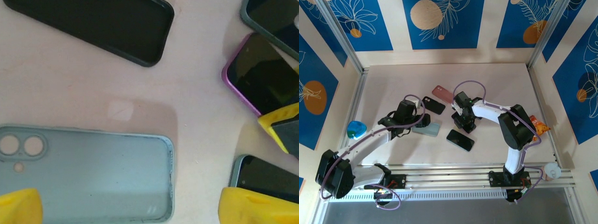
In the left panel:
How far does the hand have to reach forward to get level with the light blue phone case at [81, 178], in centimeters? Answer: 8.9 cm
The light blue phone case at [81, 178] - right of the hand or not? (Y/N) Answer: N
